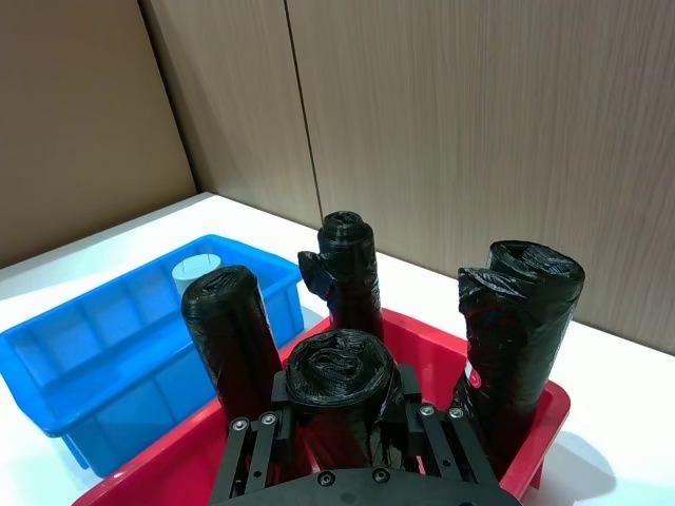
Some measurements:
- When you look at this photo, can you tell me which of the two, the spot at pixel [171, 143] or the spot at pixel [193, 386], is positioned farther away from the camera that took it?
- the spot at pixel [171, 143]
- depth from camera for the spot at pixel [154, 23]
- approximately 0.749 m
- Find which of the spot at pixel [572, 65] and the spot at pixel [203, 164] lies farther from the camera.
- the spot at pixel [203, 164]
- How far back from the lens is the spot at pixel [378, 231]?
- approximately 0.558 m
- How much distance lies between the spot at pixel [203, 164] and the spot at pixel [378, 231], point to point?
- approximately 0.475 m
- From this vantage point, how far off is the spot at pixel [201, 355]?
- approximately 0.230 m
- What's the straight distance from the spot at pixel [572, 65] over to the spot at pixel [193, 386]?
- approximately 0.396 m
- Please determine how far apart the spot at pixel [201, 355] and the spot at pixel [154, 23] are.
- approximately 0.749 m
